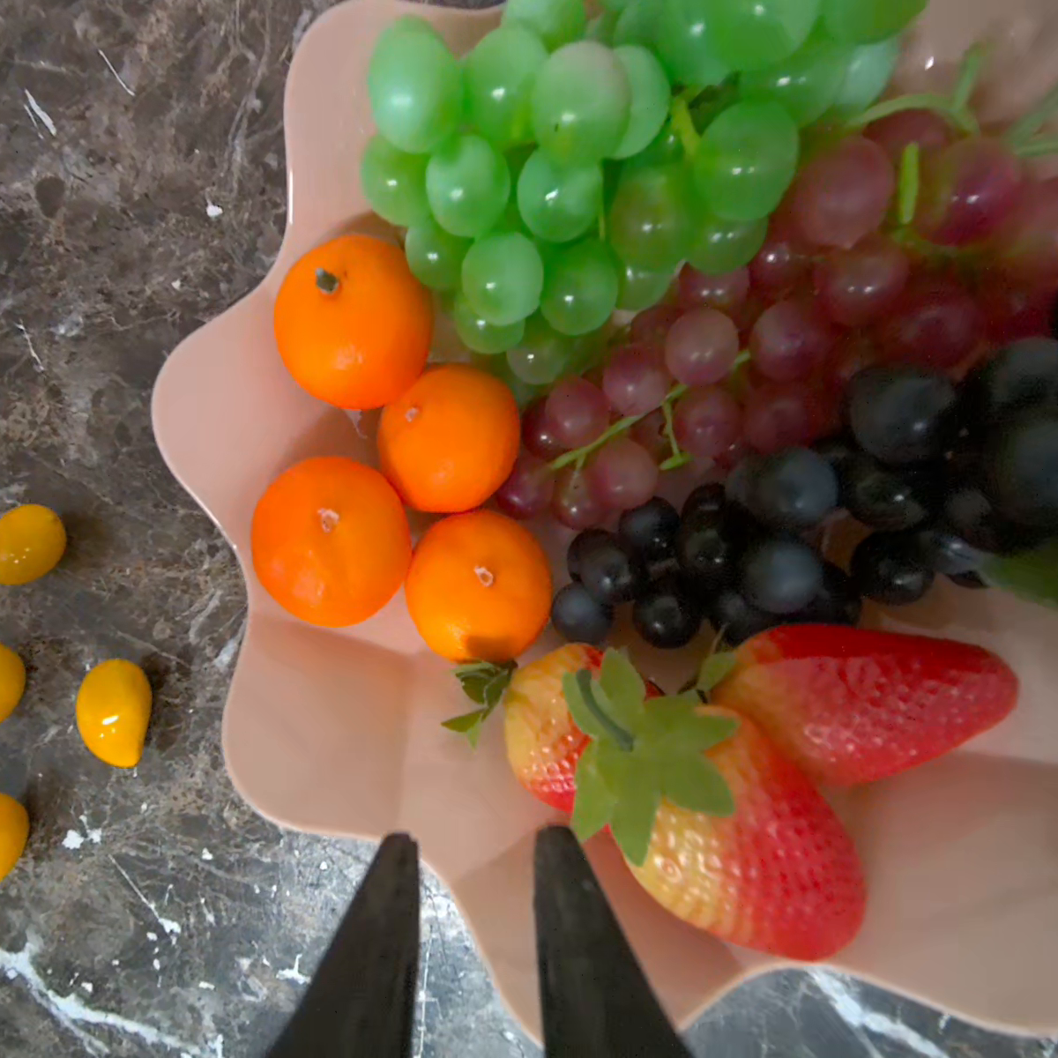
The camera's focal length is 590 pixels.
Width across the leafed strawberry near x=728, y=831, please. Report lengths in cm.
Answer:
About 3.9 centimetres, judging by the image.
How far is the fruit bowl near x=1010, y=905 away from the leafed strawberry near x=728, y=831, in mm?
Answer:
Close to 58 millimetres.
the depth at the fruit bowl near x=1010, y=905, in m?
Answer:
The depth is 0.118 metres.
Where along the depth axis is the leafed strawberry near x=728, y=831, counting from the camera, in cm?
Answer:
It's roughly 11.8 centimetres from the lens.
